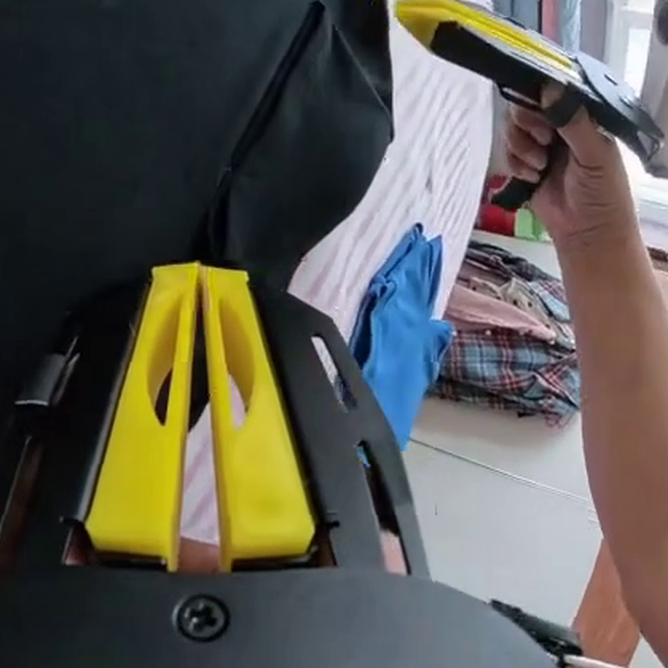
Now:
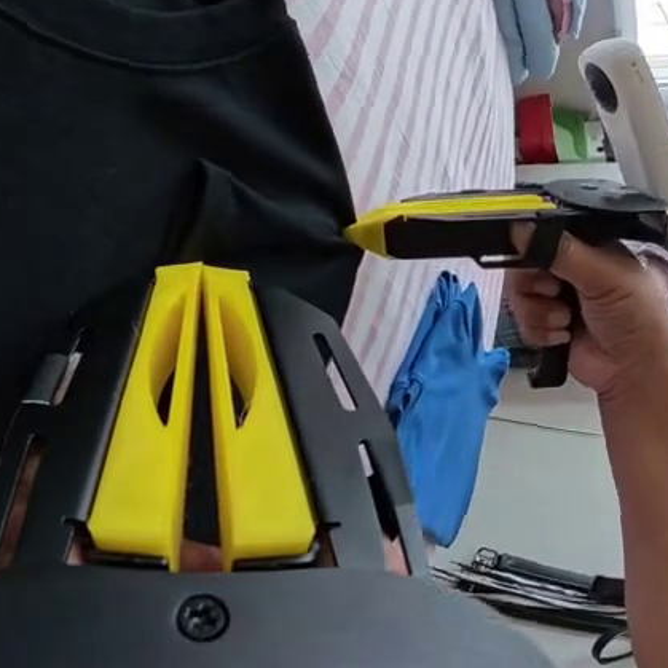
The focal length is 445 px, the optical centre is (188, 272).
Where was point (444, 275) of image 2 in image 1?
[417, 225]
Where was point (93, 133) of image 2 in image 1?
out of view
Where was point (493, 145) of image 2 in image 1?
[466, 171]
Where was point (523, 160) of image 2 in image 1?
[483, 224]
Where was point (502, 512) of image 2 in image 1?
hidden
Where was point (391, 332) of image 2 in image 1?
[379, 230]
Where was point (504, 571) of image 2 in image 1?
hidden
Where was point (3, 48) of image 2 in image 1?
out of view
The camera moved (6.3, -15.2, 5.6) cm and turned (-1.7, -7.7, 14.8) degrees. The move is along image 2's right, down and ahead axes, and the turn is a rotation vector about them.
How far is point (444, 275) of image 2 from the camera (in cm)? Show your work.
Same point in image 1: (417, 225)
Lens distortion: too large to triangulate
Depth ≈ 40.0 cm
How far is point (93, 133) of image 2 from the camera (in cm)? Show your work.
Same point in image 1: out of view, so can't triangulate
Depth ≈ 13.8 cm
